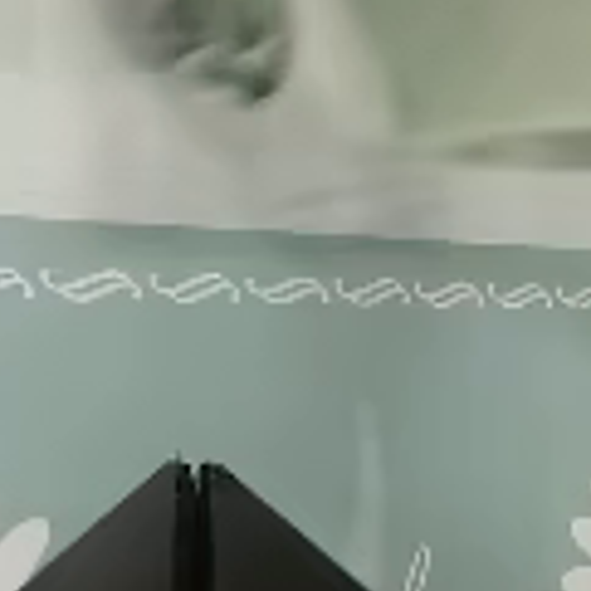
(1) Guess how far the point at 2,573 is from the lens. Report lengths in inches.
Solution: 12.5 in
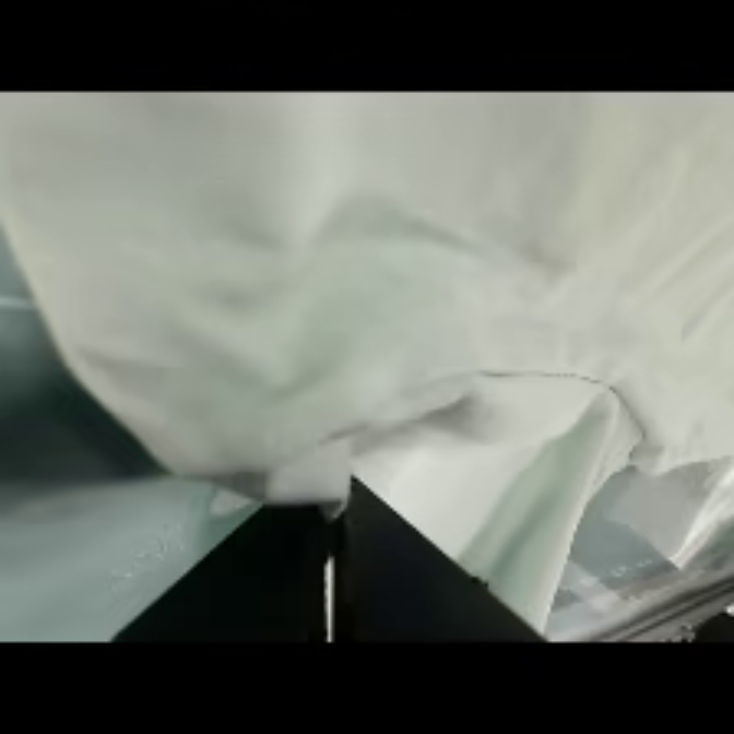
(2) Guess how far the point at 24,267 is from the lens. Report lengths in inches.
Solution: 4.3 in
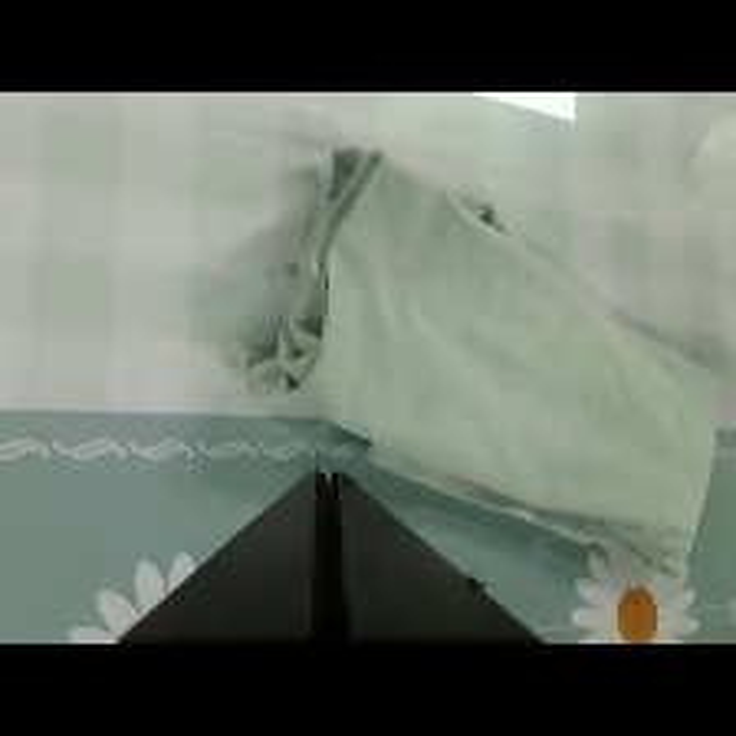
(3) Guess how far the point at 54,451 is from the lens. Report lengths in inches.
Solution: 14.5 in
